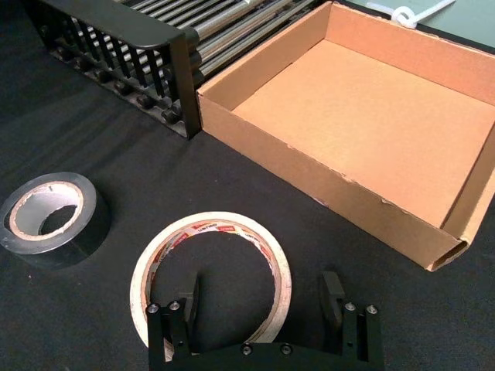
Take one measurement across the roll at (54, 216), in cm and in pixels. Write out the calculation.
Actual span ≈ 6.3 cm
Opposite edges: (54, 173), (54, 268)
Span in the image = 268 - 173 = 95 px
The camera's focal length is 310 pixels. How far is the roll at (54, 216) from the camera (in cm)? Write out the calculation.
Distance = focal length × actual span / span in the image = 310 × 6.3 / 95 = 20.6 cm
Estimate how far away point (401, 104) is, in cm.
27.9
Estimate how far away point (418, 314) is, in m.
0.172
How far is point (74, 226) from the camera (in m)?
0.179
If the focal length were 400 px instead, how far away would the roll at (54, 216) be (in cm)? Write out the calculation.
Distance = focal length × actual span / span in the image = 400 × 6.3 / 95 = 26.5 cm
